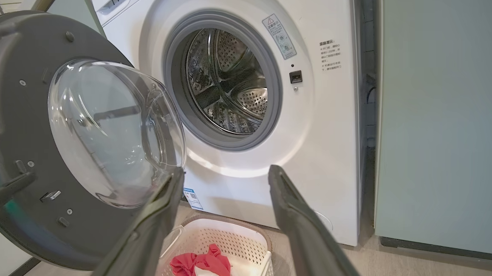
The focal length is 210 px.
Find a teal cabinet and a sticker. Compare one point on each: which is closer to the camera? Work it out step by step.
Teal cabinet: at (437, 113), depth ≈ 31.3 cm
Sticker: at (279, 36), depth ≈ 37.8 cm
Compare the depths: 31.3 < 37.8
Answer: teal cabinet
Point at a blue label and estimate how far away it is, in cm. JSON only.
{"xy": [193, 198], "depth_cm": 81.8}
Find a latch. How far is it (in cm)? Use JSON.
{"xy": [51, 195], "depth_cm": 21.9}
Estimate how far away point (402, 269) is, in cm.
48.0
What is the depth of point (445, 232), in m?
0.401
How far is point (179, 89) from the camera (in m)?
0.610
